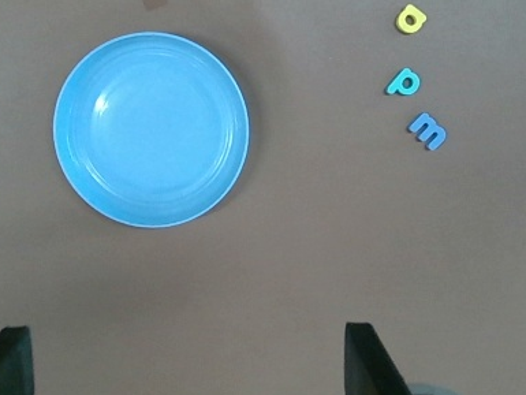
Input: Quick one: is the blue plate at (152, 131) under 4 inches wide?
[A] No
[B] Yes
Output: A
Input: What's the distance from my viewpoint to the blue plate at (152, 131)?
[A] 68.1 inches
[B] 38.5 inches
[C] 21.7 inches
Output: C
